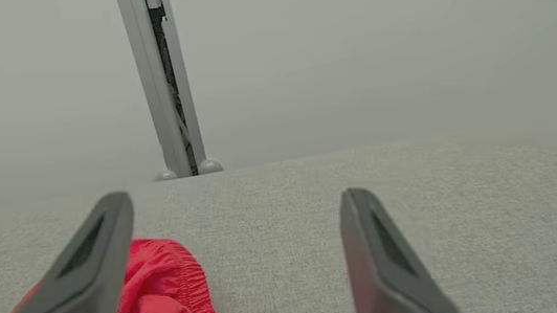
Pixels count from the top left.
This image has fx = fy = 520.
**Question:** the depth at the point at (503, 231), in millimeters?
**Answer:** 371 millimeters

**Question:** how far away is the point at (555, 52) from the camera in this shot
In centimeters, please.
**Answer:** 78.0 centimeters

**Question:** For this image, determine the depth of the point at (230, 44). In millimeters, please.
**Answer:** 738 millimeters

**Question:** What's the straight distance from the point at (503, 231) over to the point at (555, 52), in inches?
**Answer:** 20.4 inches

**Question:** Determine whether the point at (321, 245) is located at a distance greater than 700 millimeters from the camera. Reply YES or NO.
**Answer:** NO

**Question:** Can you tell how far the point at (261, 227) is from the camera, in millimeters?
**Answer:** 405 millimeters

